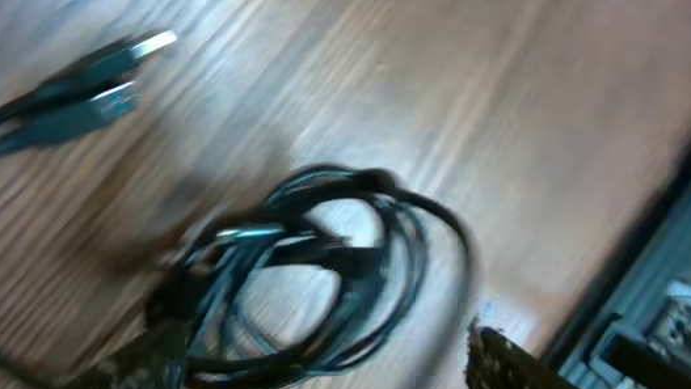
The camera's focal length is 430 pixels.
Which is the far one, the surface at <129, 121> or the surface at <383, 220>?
the surface at <383, 220>
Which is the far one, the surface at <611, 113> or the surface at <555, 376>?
the surface at <611, 113>
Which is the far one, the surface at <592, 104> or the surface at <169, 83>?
the surface at <592, 104>
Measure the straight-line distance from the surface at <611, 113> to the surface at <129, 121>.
roughly 297 millimetres
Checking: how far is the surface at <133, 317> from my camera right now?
roughly 192 millimetres
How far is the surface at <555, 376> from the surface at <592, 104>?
roughly 263 millimetres
